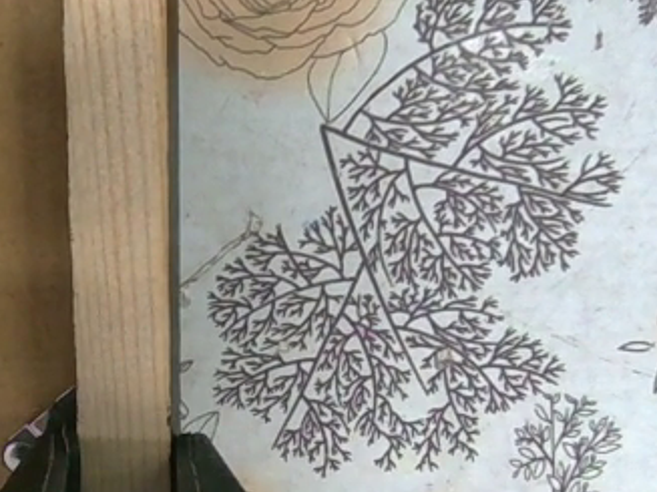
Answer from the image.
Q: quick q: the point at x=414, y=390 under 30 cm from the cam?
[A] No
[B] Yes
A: [B]
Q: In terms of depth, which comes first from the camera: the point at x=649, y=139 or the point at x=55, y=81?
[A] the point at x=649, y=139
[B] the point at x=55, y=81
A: [B]
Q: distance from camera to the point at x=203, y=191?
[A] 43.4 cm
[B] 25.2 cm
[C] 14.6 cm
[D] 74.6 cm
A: [C]
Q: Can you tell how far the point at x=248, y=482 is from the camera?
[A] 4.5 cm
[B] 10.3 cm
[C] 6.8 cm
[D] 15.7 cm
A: [D]
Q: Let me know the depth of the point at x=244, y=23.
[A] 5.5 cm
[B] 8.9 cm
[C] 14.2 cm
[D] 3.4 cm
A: [C]
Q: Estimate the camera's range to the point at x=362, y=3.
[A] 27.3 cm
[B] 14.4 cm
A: [B]
